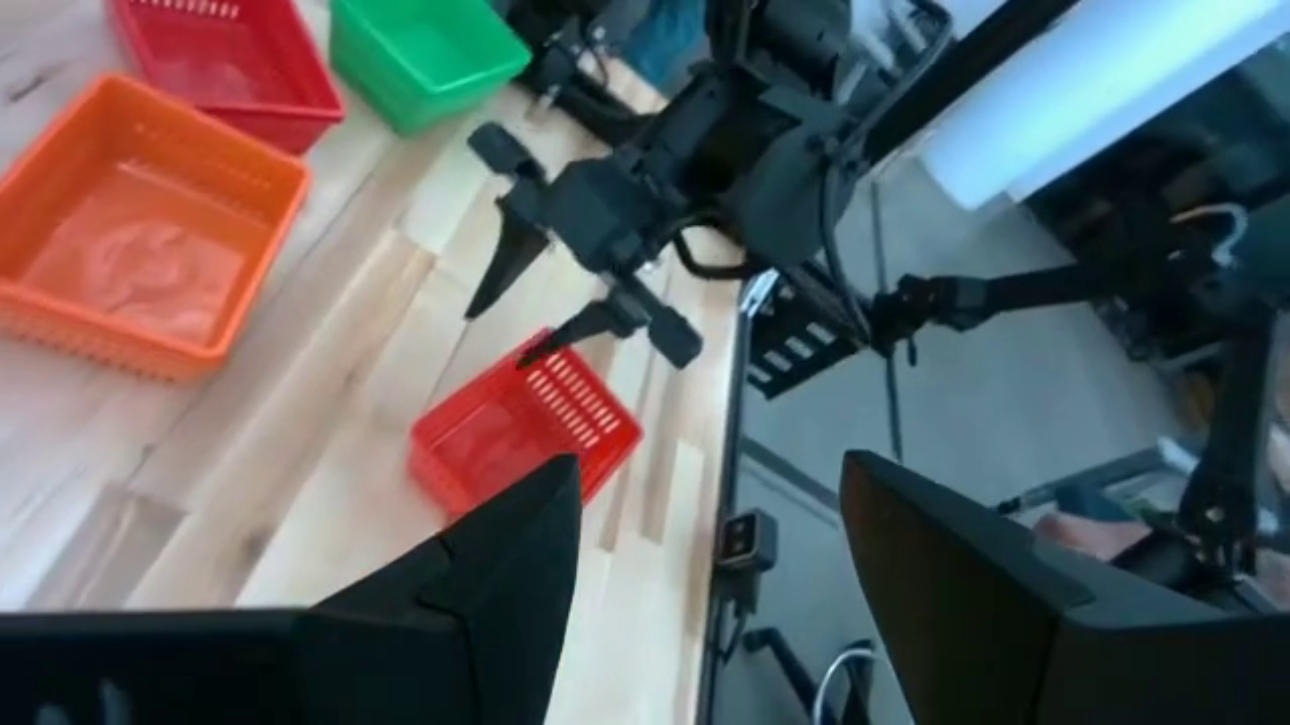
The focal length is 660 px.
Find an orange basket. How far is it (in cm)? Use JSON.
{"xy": [150, 200], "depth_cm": 40.6}
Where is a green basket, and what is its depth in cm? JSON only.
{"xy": [428, 53], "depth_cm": 64.5}
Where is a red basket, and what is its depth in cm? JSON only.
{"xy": [222, 51], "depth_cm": 50.3}
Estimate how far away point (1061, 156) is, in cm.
455.7
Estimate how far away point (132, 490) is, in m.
0.343
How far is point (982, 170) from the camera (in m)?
4.851
